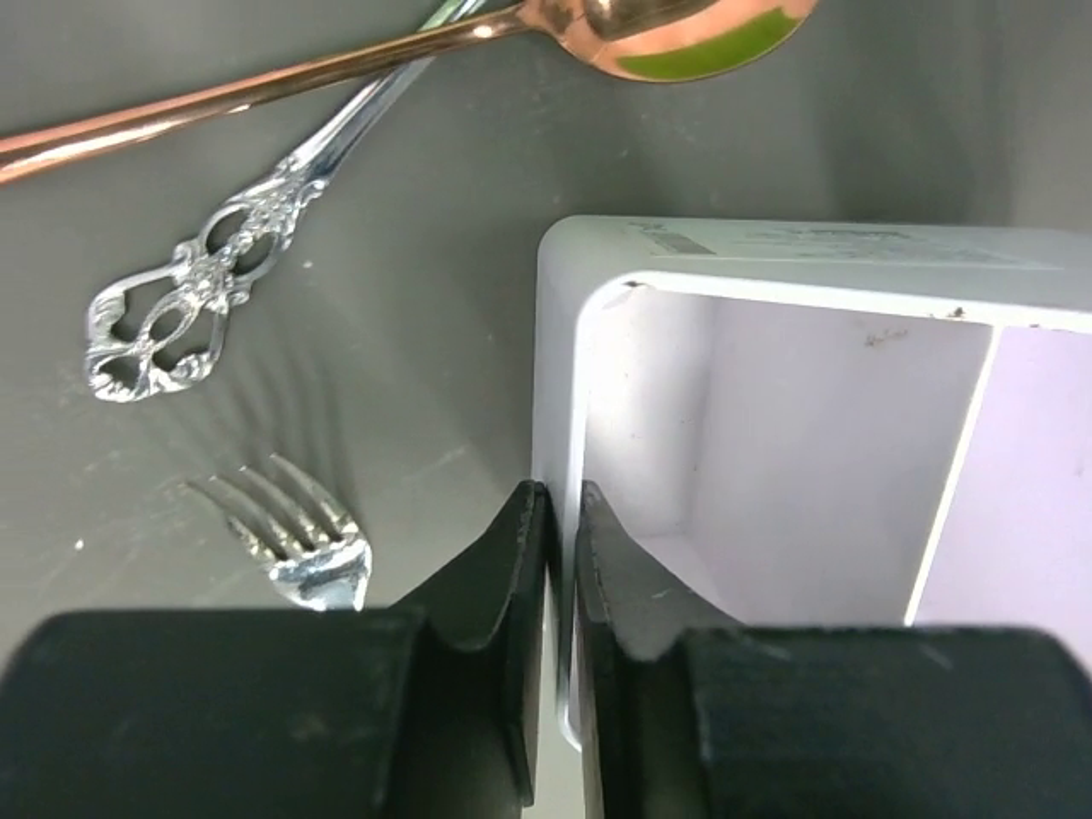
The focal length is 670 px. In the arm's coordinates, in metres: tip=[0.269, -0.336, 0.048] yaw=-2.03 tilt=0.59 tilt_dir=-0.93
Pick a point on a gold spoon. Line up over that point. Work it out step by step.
Gold spoon: pixel (650, 41)
Where the gripper would land: (527, 444)
Gap right in the picture: about 0.024 m
Gap up in the picture: about 0.092 m
Picture right, in the arm's axes = (cos(yaw), sin(yaw)) = (cos(-2.03), sin(-2.03)) = (-0.443, -0.896)
Picture up, in the arm's axes = (-sin(yaw), cos(yaw)) = (0.896, -0.443)
Move = gap right * picture right + gap up * picture up = 0.024 * (-0.443, -0.896) + 0.092 * (0.896, -0.443) = (0.072, -0.062) m
New position = tip + move = (0.269, -0.336) + (0.072, -0.062) = (0.341, -0.398) m
Length of the move = sqrt(0.072^2 + (-0.062)^2) = 0.095 m
Lined up before the move (within 0.02 m)? 0.095 >= 0.02, so no
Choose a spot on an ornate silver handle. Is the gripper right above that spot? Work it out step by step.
Ornate silver handle: pixel (214, 268)
Where the gripper would land: (527, 444)
Gap right in the picture: about -0.067 m
Gap up in the picture: about 0.050 m
Picture right, in the arm's axes = (cos(yaw), sin(yaw)) = (cos(-2.03), sin(-2.03)) = (-0.443, -0.896)
Picture up, in the arm's axes = (-sin(yaw), cos(yaw)) = (0.896, -0.443)
Move = gap right * picture right + gap up * picture up = -0.067 * (-0.443, -0.896) + 0.050 * (0.896, -0.443) = (0.074, 0.038) m
New position = tip + move = (0.269, -0.336) + (0.074, 0.038) = (0.343, -0.298) m
Length of the move = sqrt(0.074^2 + 0.038^2) = 0.083 m
Lined up (within 0.02 m)? 0.083 >= 0.02, so no
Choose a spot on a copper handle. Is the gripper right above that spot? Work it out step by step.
Copper handle: pixel (55, 145)
Where the gripper would land: (527, 444)
Gap right in the picture: about -0.090 m
Gap up in the picture: about 0.075 m
Picture right, in the arm's axes = (cos(yaw), sin(yaw)) = (cos(-2.03), sin(-2.03)) = (-0.443, -0.896)
Picture up, in the arm's axes = (-sin(yaw), cos(yaw)) = (0.896, -0.443)
Move = gap right * picture right + gap up * picture up = -0.090 * (-0.443, -0.896) + 0.075 * (0.896, -0.443) = (0.107, 0.047) m
New position = tip + move = (0.269, -0.336) + (0.107, 0.047) = (0.376, -0.289) m
Length of the move = sqrt(0.107^2 + 0.047^2) = 0.117 m
Lined up (within 0.02 m)? 0.117 >= 0.02, so no
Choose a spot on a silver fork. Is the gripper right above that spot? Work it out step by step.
Silver fork: pixel (316, 562)
Where the gripper would land: (527, 444)
Gap right in the picture: about -0.057 m
Gap up in the picture: about -0.027 m
Picture right, in the arm's axes = (cos(yaw), sin(yaw)) = (cos(-2.03), sin(-2.03)) = (-0.443, -0.896)
Picture up, in the arm's axes = (-sin(yaw), cos(yaw)) = (0.896, -0.443)
Move = gap right * picture right + gap up * picture up = -0.057 * (-0.443, -0.896) + (-0.027) * (0.896, -0.443) = (0.001, 0.063) m
New position = tip + move = (0.269, -0.336) + (0.001, 0.063) = (0.270, -0.273) m
Length of the move = sqrt(0.001^2 + 0.063^2) = 0.063 m
Lined up (within 0.02 m)? 0.063 >= 0.02, so no
